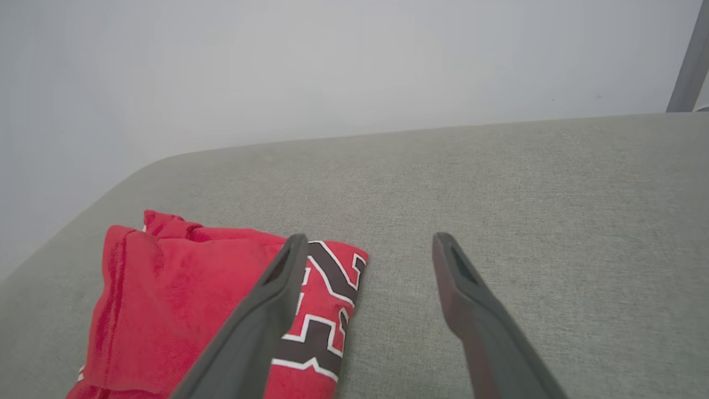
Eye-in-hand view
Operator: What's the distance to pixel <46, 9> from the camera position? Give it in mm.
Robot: Around 671 millimeters.
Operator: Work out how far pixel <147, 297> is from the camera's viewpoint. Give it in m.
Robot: Around 0.23 meters.
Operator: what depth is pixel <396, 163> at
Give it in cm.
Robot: Around 36 centimeters.
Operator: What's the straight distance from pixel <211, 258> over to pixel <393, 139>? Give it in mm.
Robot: Around 268 millimeters.
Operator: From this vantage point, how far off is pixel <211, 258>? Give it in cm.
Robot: Around 24 centimeters.
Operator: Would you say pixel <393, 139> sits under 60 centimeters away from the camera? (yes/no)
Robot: Yes.
